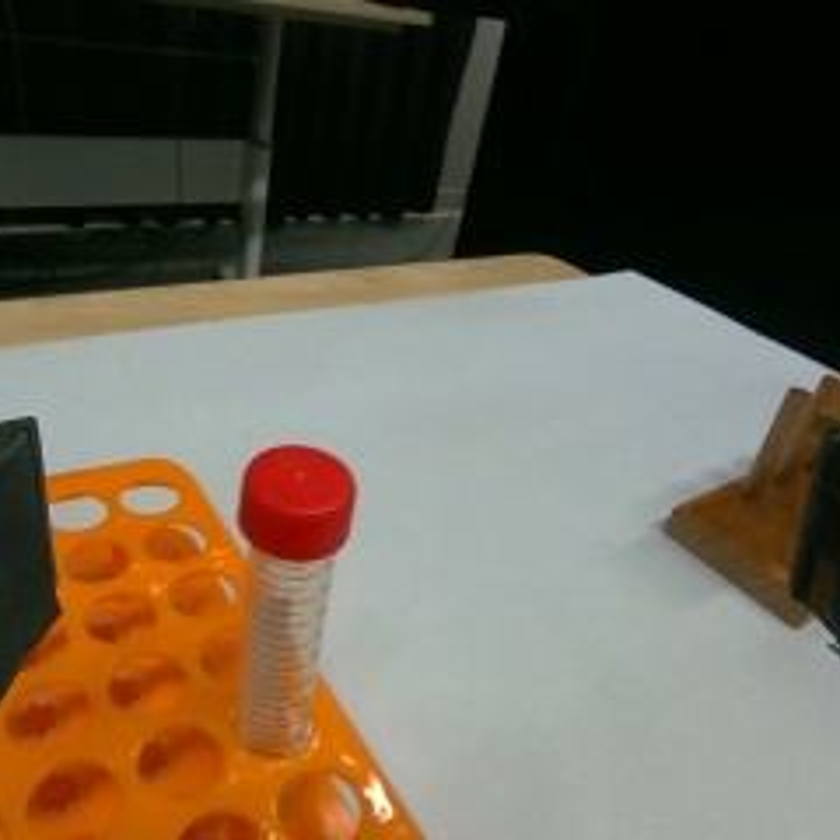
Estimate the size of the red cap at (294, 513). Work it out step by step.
Actual span ≈ 2.1 cm
Opposite edges: (287, 559), (305, 448)
Span in pixels = sqrt((305 - 287)^2 + (559 - 448)^2) = 112 px
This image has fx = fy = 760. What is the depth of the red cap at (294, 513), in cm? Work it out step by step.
Distance from the camera = focal length * actual span / span in pixels = 760 * 2.1 / 112 = 14.2 cm
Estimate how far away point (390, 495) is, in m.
0.34
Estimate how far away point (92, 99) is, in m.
1.86
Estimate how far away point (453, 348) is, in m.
0.48
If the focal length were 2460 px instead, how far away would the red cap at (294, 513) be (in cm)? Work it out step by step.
Distance from the camera = focal length * actual span / span in pixels = 2460 * 2.1 / 112 = 46.1 cm
